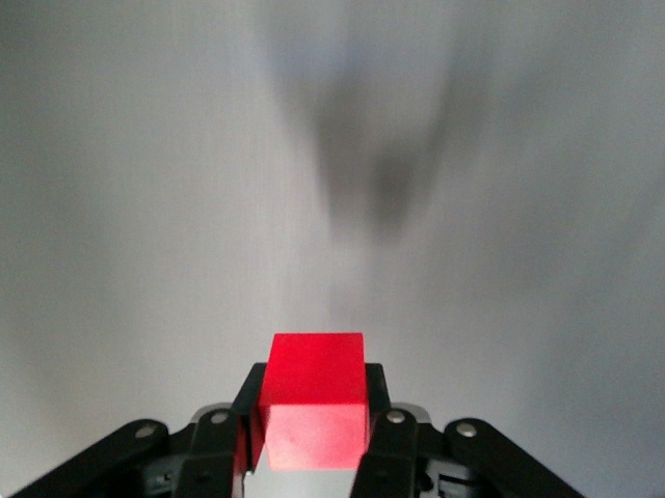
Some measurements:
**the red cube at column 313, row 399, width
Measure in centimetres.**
Maybe 3.3 centimetres.

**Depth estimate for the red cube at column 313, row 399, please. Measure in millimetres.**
Around 122 millimetres.

